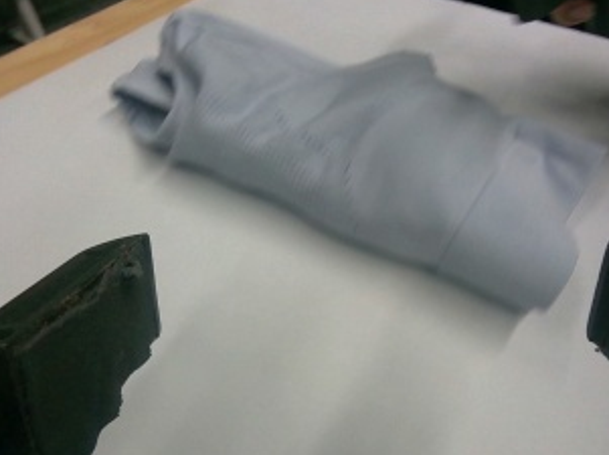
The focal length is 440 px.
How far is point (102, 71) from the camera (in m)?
0.38
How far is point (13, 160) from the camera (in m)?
0.30
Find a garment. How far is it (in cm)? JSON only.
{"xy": [369, 160], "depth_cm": 24.2}
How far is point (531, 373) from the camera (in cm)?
21.6
